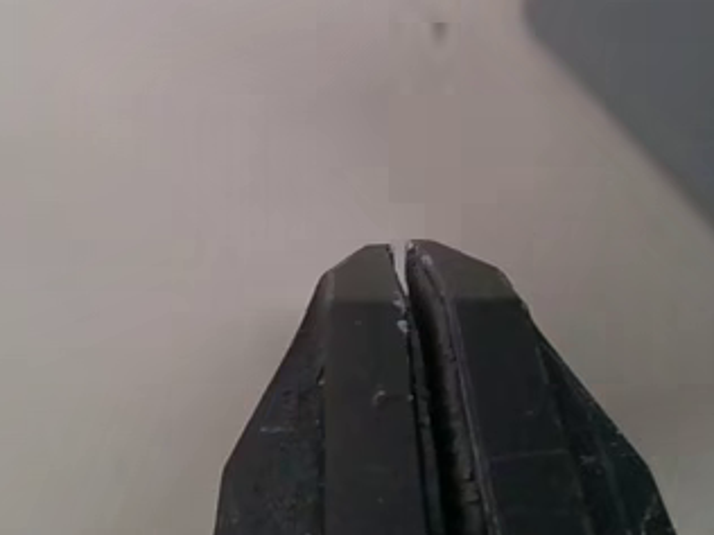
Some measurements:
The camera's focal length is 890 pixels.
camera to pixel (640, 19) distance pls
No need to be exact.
Approx. 109 mm
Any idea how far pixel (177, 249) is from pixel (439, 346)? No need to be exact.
Approx. 46 mm
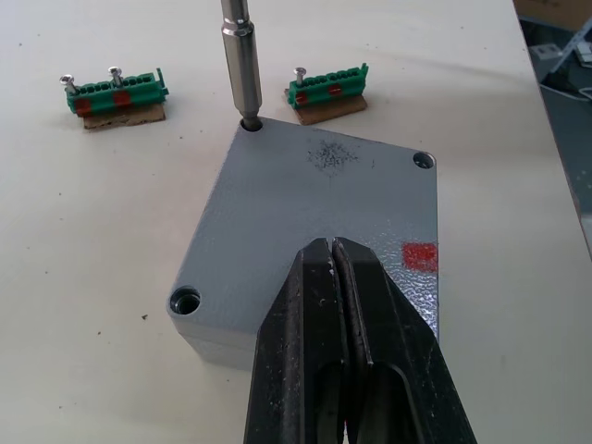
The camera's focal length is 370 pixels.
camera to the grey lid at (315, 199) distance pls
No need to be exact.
Approx. 113 mm
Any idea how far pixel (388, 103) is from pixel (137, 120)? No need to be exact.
Approx. 145 mm
